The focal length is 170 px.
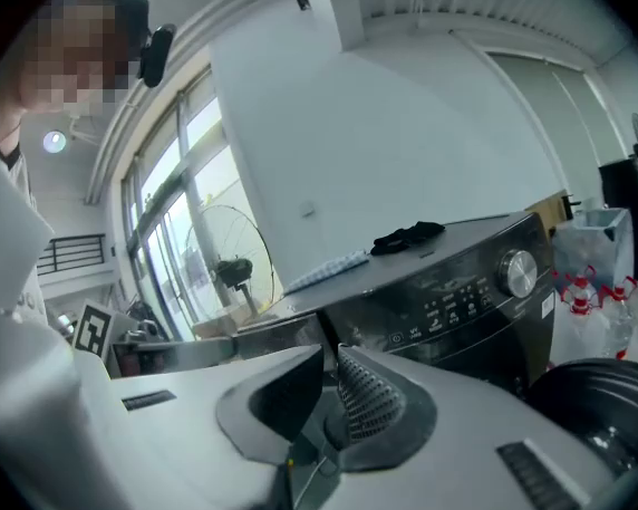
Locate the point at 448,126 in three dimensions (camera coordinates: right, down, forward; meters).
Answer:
(0.797, -0.816, 0.737)

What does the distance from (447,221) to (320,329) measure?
0.998 m

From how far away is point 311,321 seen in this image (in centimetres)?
22.3

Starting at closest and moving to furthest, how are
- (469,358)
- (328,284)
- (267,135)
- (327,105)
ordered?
(469,358) < (328,284) < (327,105) < (267,135)

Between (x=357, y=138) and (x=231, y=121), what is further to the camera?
(x=231, y=121)

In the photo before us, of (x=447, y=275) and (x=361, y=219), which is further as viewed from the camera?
(x=361, y=219)

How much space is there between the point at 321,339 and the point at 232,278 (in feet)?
2.876

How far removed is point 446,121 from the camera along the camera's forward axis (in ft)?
2.410

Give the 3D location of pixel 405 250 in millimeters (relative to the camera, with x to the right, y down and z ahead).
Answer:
(204, -11, 368)

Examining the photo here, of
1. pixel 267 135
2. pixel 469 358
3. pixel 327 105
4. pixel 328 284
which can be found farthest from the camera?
pixel 267 135

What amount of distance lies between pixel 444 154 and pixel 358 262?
3.084 ft

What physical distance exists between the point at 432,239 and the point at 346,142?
2.880 ft

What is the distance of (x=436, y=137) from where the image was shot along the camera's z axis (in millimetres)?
772

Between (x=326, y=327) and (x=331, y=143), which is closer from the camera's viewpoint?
(x=326, y=327)

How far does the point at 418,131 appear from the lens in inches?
31.36

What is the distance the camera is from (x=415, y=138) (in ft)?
2.657

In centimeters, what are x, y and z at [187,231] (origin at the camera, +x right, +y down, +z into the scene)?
(-160.6, -29.5, 178.5)

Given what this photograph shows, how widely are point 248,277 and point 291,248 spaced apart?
1.078 feet

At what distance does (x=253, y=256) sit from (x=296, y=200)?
19.15 inches

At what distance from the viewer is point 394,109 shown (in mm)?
816

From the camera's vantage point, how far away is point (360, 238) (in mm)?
963

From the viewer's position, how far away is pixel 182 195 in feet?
5.812

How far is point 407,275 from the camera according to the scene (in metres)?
0.194
